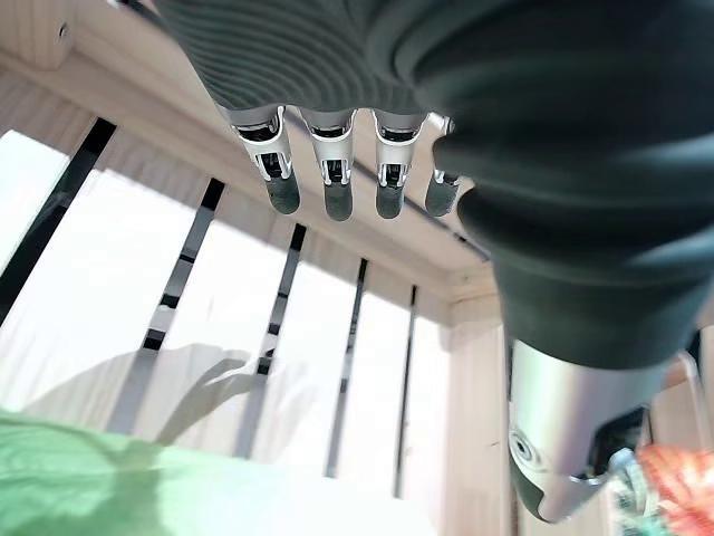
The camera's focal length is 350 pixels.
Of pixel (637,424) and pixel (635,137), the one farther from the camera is pixel (637,424).
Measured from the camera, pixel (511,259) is 2.5 inches away.
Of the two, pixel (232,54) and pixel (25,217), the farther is pixel (25,217).
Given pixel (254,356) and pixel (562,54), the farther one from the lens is pixel (254,356).
